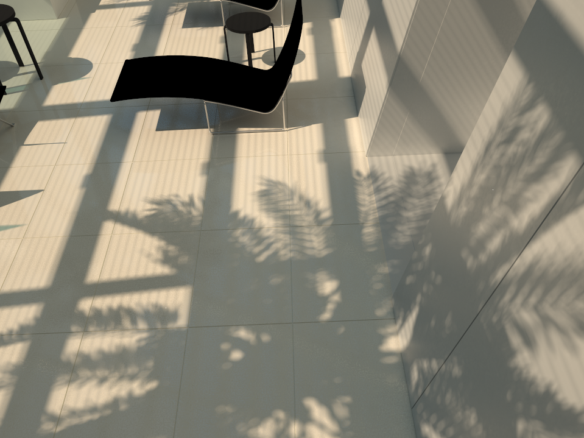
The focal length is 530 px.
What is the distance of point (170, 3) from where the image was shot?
9.03 m

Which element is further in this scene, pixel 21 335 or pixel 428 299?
pixel 21 335

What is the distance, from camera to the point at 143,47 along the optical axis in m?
7.90

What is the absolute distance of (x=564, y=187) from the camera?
7.51ft

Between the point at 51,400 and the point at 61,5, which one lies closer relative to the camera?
the point at 51,400

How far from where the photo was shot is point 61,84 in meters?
7.19

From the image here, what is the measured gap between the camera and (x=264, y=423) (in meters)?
3.42

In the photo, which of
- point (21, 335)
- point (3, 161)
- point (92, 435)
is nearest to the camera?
point (92, 435)

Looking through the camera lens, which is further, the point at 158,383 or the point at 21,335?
the point at 21,335

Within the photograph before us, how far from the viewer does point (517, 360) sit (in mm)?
2361

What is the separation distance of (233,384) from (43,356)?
1496 millimetres

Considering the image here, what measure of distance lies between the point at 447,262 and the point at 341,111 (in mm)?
3470

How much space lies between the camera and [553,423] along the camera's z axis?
203 cm

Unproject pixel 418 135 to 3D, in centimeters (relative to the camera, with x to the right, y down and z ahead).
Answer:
(128, -82, 558)

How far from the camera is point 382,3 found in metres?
5.95

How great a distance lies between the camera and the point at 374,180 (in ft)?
17.8

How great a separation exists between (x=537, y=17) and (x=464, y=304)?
1.46 metres

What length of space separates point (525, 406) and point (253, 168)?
156 inches

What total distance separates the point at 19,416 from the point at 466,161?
3.42 metres

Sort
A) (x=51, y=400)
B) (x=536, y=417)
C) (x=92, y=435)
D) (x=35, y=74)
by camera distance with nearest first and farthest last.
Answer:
(x=536, y=417) < (x=92, y=435) < (x=51, y=400) < (x=35, y=74)

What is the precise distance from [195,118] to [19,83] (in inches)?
100

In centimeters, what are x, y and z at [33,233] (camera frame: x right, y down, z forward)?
(-240, 14, 503)

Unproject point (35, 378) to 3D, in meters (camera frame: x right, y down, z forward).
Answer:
(-1.89, 1.16, 3.78)
